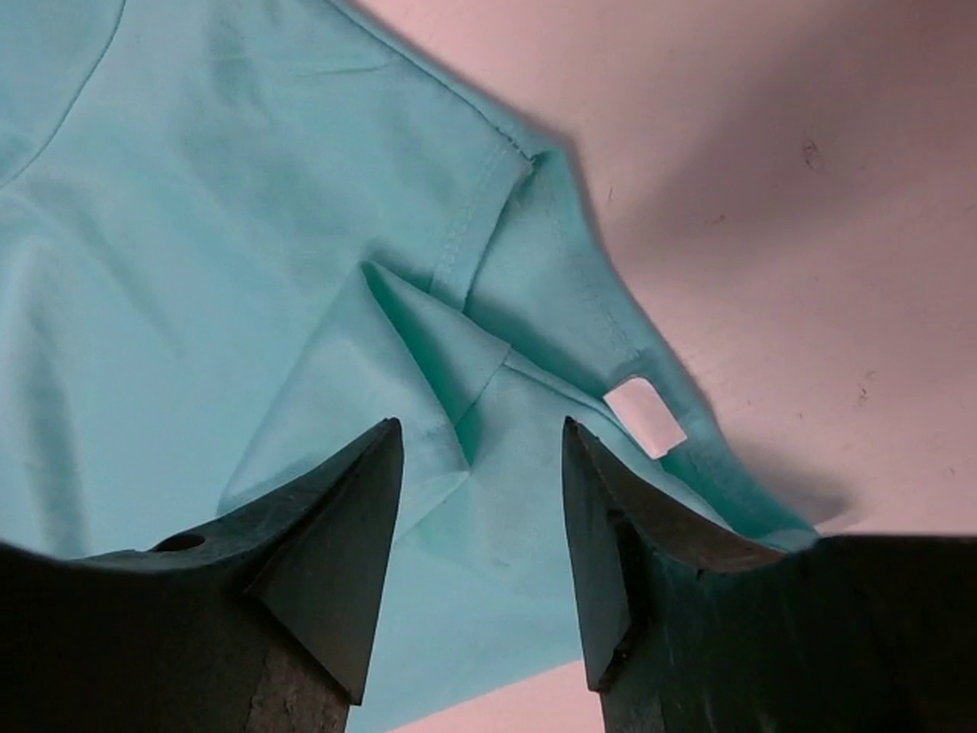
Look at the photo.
Give the horizontal offset in the image from the fingertips to the white label seen at x=643, y=417. Report lengths in cm. A rough figure will do. right by 5 cm
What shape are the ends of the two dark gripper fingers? They taper to narrow, pointed tips.
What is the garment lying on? A pale pinkish surface
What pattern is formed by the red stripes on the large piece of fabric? No red stripes; it's plain.
